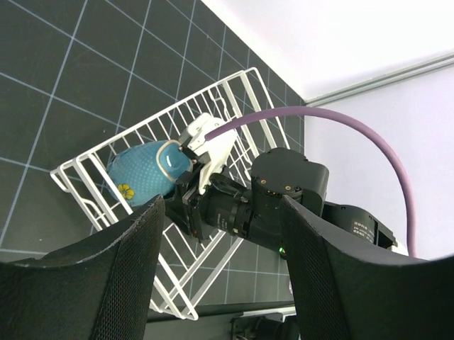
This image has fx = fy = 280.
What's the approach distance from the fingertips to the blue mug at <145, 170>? Roughly 12.9cm
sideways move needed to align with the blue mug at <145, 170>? 9.2cm to the left
